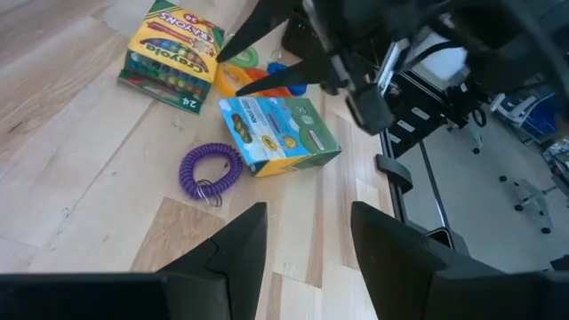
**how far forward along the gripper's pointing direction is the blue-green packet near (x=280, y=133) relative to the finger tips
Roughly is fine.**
0.16 m

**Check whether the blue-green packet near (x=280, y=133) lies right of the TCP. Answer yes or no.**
No

